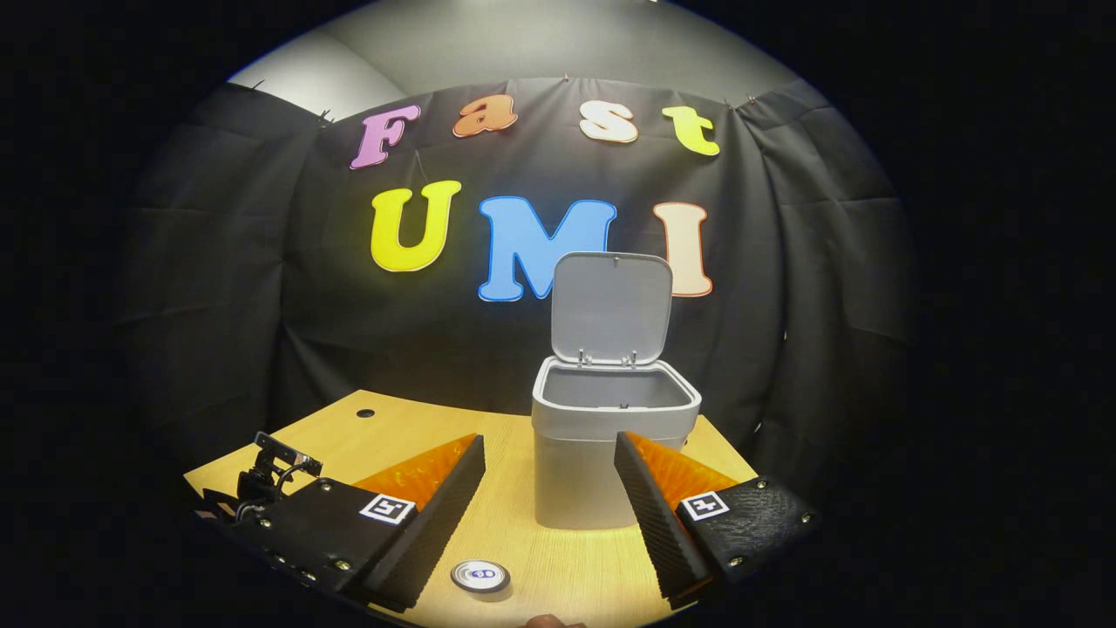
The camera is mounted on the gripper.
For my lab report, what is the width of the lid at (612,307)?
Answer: approx. 19.6 centimetres
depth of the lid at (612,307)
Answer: approx. 43.5 centimetres
